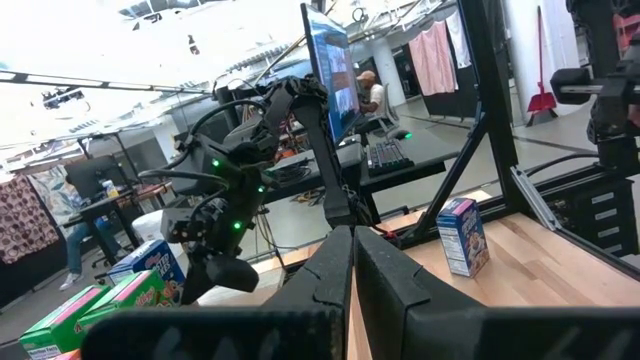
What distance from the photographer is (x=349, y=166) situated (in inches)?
46.76

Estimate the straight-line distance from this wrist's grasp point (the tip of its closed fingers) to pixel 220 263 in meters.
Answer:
0.330

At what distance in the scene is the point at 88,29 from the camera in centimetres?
386.6

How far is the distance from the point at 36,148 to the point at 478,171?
5.931 meters

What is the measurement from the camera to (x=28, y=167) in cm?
469.9

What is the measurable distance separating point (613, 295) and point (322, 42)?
95.3cm

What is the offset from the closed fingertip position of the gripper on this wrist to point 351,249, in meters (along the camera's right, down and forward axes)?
(-0.002, -0.001, -0.023)

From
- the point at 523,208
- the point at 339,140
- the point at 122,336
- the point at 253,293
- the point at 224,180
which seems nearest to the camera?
the point at 122,336

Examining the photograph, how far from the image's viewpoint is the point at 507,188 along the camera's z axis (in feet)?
2.310

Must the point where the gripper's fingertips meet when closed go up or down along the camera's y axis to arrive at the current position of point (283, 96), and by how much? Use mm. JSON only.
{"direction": "up", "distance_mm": 173}

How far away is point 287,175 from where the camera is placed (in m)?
1.229

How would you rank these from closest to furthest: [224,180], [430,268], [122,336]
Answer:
[122,336]
[224,180]
[430,268]

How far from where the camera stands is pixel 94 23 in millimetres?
3837

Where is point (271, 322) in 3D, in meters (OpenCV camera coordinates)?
(-0.006, 0.015, 0.035)

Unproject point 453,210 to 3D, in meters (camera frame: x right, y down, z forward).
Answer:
(0.226, 0.047, 0.559)

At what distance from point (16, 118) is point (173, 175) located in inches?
233.48

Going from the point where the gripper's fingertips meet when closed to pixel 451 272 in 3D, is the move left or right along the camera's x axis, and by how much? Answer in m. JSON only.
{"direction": "right", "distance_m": 0.229}

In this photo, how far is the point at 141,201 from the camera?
15.496ft

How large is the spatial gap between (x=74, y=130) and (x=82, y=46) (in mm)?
1392

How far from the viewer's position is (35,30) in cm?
348.2

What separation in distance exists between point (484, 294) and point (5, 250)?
20.419 ft

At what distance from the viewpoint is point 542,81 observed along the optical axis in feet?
12.440

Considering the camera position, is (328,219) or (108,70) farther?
(108,70)

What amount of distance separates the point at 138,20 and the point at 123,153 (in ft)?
5.924

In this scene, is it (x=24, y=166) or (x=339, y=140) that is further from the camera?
(x=24, y=166)

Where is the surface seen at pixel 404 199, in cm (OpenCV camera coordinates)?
(66.5, 13.4, 264.3)
